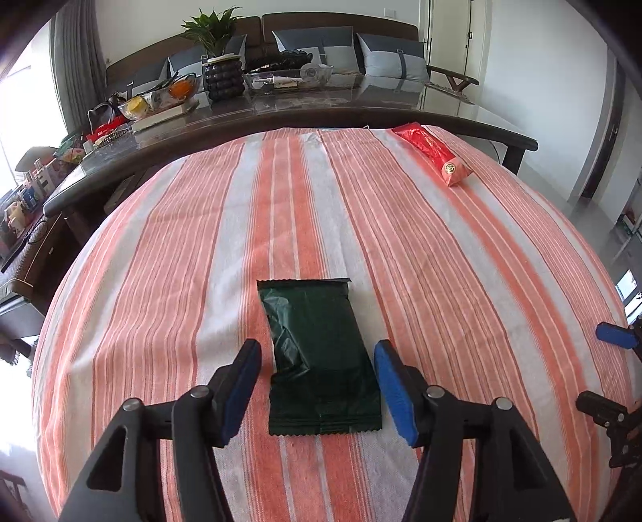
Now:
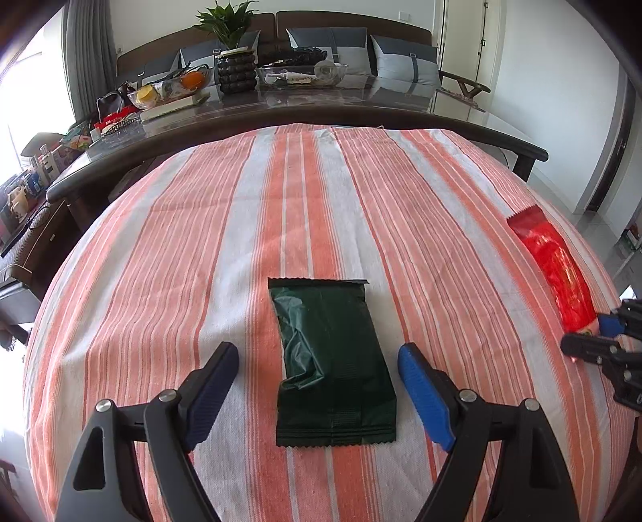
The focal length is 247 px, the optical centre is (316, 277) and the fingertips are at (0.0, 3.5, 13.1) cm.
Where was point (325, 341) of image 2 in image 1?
[311, 337]
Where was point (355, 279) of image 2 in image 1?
[339, 278]
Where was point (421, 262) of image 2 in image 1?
[404, 259]
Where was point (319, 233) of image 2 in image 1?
[306, 237]
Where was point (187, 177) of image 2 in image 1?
[180, 188]
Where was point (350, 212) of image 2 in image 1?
[334, 214]
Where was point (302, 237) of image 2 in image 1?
[289, 241]
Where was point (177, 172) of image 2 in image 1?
[170, 183]
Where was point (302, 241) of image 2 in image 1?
[289, 245]
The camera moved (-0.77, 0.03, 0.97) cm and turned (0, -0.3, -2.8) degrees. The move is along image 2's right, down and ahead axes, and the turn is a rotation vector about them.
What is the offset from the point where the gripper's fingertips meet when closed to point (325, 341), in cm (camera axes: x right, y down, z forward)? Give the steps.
In image 1: (311, 337)
Lens distortion: small
Corrected for the turn = (311, 337) rotated by (0, 0.3, 2.8) degrees = (309, 337)
Parallax in x = 309 - 325 = -16 px
Pixels from centre = 309 - 316 = -7 px
Depth = (focal length · move right - pixels from centre · move ahead) / parallax = (247 · (-0.77) - (-7) · 0.97) / (-16) = (-190.19 - (-6.79)) / (-16) = -183.4 / (-16) = 11.5 cm
Right of the camera = (x - centre x) · depth / focal length = (325 - 316) · 11.5 / 247 = 0.4 cm
Down from the camera = (y - centre y) · depth / focal length = (341 - 277) · 11.5 / 247 = 3.0 cm
Offset = (right, down, depth) - fingertips = (0.4, 3.0, 11.5) - (0.0, 3.5, 13.1) = (0.4, -0.5, -1.6) cm
Between the fingers? yes
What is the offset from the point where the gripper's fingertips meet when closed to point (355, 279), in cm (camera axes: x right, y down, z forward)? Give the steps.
In image 1: (339, 278)
Lens distortion: small
Corrected for the turn = (339, 278) rotated by (0, 0.3, 2.8) degrees = (340, 279)
Parallax in x = 340 - 355 = -15 px
Pixels from centre = 340 - 316 = 24 px
Depth = (focal length · move right - pixels from centre · move ahead) / parallax = (247 · (-0.77) - 24 · 0.97) / (-15) = (-190.19 - 23.28) / (-15) = -213.47 / (-15) = 14.2 cm
Right of the camera = (x - centre x) · depth / focal length = (355 - 316) · 14.2 / 247 = 2.2 cm
Down from the camera = (y - centre y) · depth / focal length = (279 - 277) · 14.2 / 247 = 0.1 cm
Offset = (right, down, depth) - fingertips = (2.2, 0.1, 14.2) - (0.0, 3.5, 13.1) = (2.2, -3.4, 1.1) cm
Between the fingers? no
